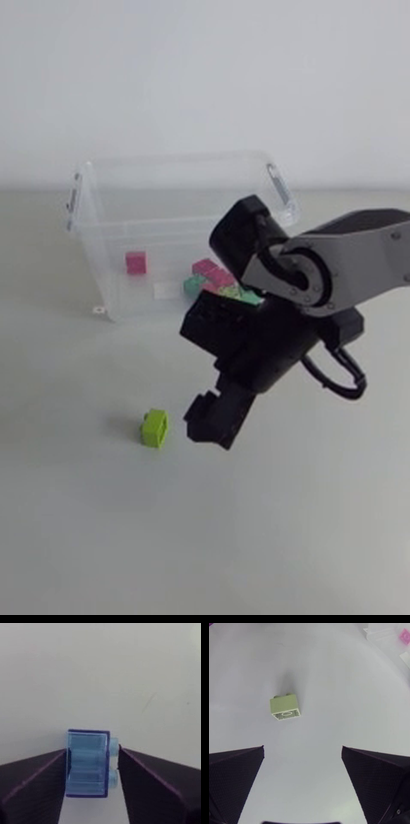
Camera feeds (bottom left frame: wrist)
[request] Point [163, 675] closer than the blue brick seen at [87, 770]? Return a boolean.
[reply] false
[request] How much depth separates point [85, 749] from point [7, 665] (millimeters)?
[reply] 21 mm
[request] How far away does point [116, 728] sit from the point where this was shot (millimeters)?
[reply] 132 mm
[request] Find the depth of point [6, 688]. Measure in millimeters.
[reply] 127 mm
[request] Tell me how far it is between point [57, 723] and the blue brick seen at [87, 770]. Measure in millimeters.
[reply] 37 mm
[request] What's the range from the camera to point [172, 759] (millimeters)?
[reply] 133 mm
